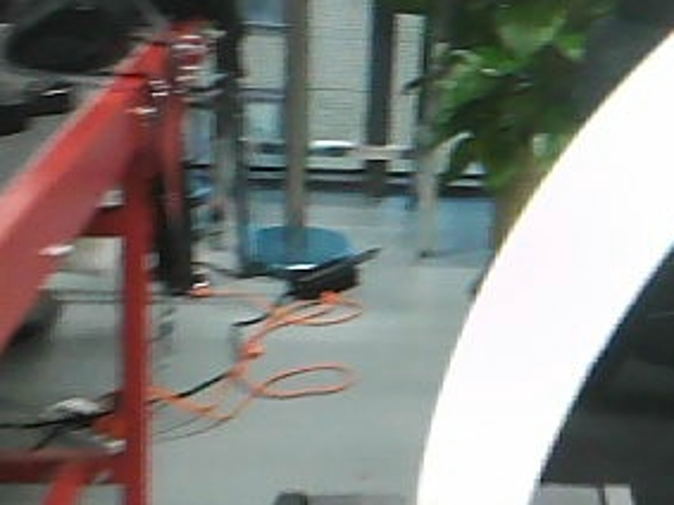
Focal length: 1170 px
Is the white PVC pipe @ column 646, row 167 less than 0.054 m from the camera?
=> No
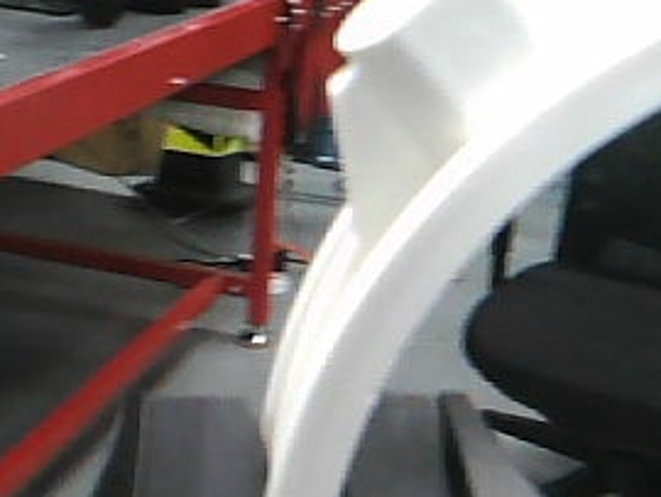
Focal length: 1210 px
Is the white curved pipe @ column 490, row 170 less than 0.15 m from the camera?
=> Yes
